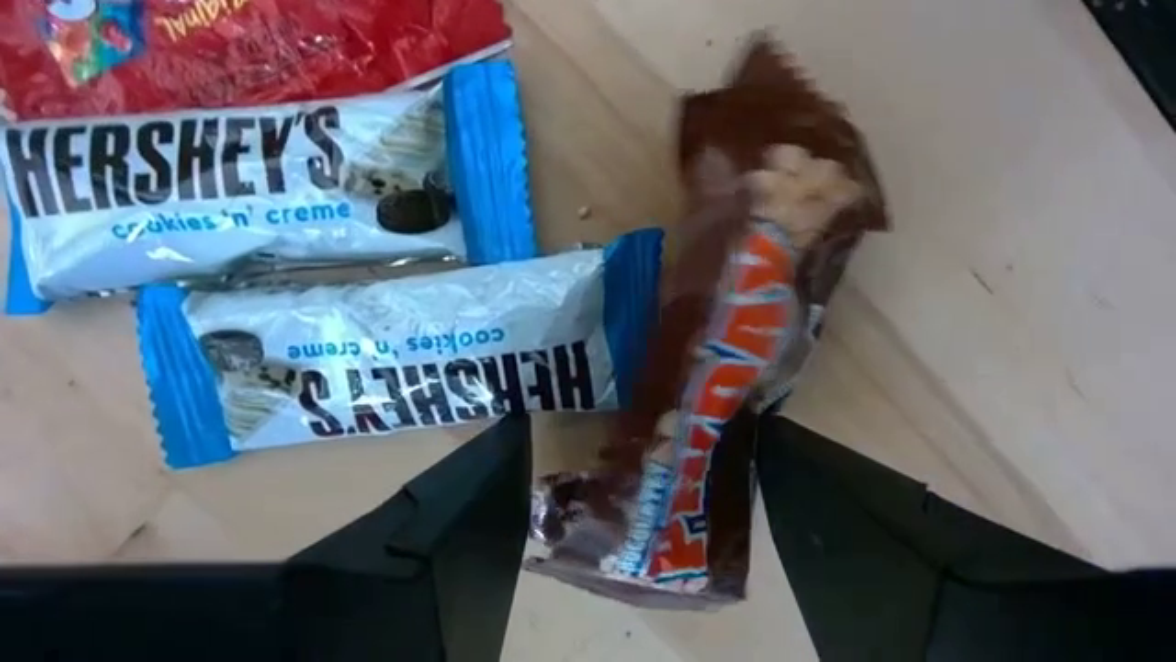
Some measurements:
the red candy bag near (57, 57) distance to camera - 9.9cm
